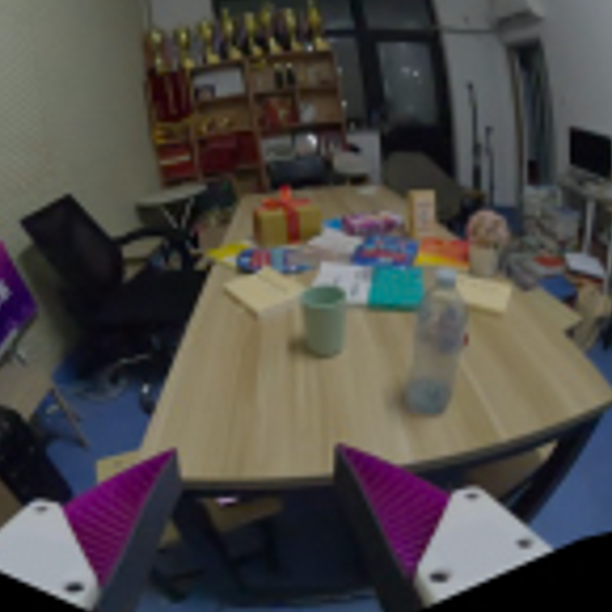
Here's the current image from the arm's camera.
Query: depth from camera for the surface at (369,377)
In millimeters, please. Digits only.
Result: 604
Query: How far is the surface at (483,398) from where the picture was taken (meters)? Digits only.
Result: 0.524
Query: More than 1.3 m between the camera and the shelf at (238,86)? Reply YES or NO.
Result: YES.
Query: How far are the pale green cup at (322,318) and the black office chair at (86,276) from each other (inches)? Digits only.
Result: 54.9
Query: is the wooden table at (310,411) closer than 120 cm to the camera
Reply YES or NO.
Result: YES.
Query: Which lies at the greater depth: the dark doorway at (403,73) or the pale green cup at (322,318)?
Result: dark doorway
